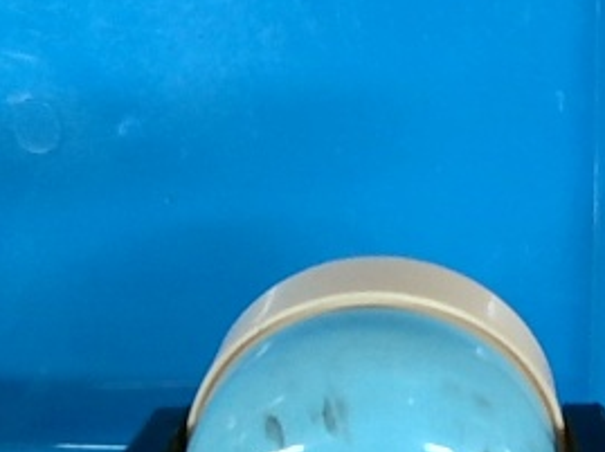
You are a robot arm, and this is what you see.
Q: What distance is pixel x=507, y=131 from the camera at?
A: The camera is 25.0 cm from pixel x=507, y=131.
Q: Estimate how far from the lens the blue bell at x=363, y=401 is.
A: It's roughly 12.4 cm from the lens.
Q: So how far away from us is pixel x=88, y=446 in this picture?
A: Maybe 30.9 cm.
